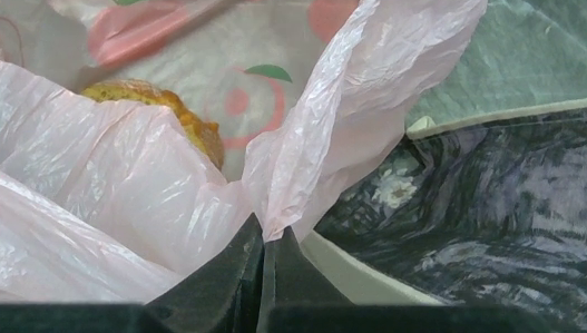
Prompt: I'm trying to figure out if the spot at pixel column 114, row 95 or the spot at pixel column 512, row 68 is closer to the camera. Which?
Options: the spot at pixel column 114, row 95 | the spot at pixel column 512, row 68
Response: the spot at pixel column 114, row 95

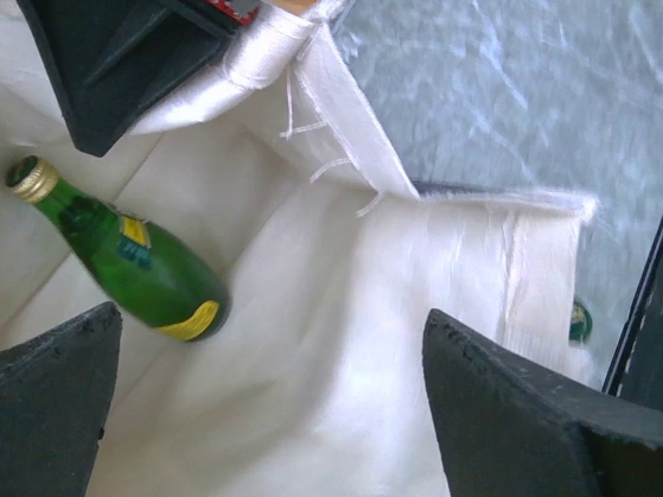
Prompt: I'm trying to figure out if the spot at pixel column 308, row 227 or the spot at pixel column 11, row 445 is closer to the camera. Which?
Options: the spot at pixel column 308, row 227 | the spot at pixel column 11, row 445
Response: the spot at pixel column 11, row 445

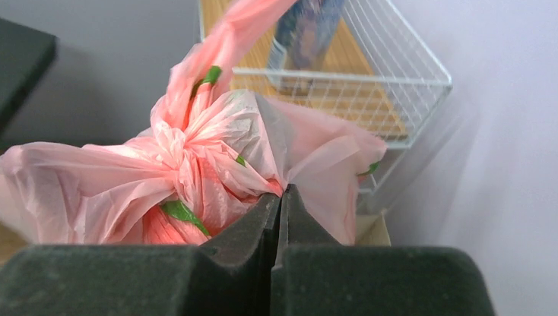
Prompt: I'm trying to figure out if the spot at pixel column 546, row 177 or the spot at pixel column 128, row 71 is closer to the camera. Which?
Options: the spot at pixel column 546, row 177 | the spot at pixel column 128, row 71
Response: the spot at pixel column 546, row 177

